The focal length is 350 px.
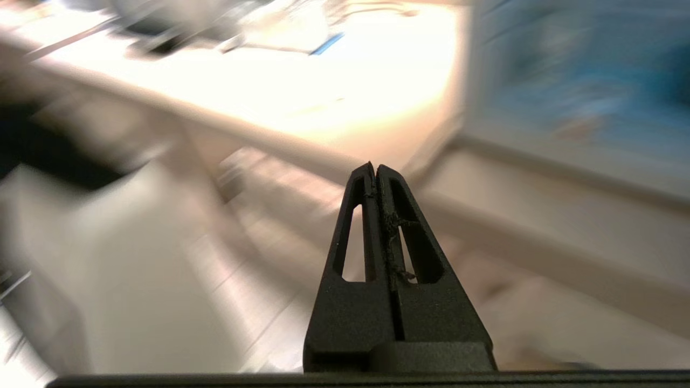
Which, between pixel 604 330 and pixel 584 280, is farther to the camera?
pixel 604 330

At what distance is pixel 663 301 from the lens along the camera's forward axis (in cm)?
39.1

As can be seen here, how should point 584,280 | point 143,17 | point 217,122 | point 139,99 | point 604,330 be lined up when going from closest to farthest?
1. point 584,280
2. point 604,330
3. point 217,122
4. point 139,99
5. point 143,17

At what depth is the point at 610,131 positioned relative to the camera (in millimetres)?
456

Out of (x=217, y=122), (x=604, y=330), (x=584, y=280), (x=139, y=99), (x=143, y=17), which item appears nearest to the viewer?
(x=584, y=280)

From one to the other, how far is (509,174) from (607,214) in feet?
0.414

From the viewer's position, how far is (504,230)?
466 millimetres

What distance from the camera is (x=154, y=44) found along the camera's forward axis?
118.9 centimetres

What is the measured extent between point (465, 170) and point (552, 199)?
0.122 meters

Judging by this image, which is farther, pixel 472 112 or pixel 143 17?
pixel 143 17

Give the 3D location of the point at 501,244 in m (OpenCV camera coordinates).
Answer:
(0.215, 0.068, 0.492)

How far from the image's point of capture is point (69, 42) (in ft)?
4.350

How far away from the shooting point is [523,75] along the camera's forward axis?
0.558m

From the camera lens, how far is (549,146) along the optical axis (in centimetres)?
48.1

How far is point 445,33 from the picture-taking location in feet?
2.911

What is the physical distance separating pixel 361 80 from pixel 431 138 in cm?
27.6

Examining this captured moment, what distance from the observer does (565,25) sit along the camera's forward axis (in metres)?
0.491

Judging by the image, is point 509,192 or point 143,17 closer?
point 509,192

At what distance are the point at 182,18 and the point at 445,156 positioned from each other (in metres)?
1.025

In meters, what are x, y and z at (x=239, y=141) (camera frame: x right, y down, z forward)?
(-0.240, -0.123, 0.785)

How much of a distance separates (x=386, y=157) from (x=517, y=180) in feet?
0.654

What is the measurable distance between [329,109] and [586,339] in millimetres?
648

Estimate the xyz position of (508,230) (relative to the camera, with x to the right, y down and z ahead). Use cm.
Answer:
(21.1, 4.4, 46.1)
